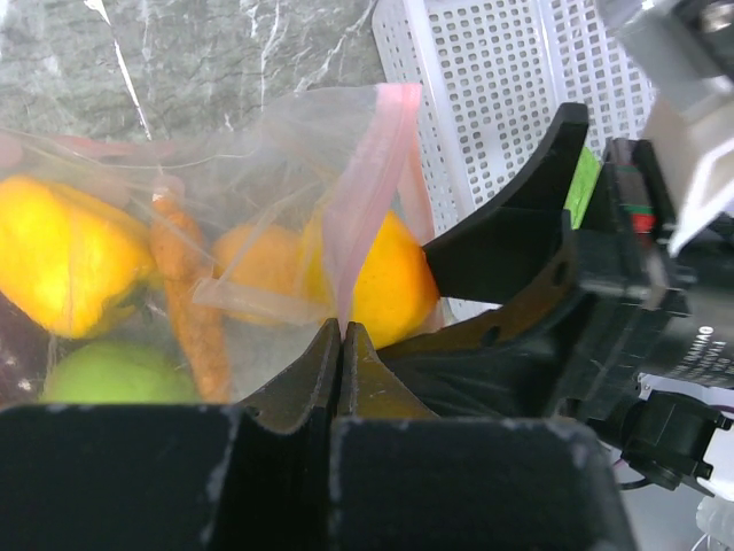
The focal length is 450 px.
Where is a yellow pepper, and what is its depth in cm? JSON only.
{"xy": [75, 255], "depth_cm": 23.8}
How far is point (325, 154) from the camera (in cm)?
34.8
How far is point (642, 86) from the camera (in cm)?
39.9
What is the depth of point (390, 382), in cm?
9.2
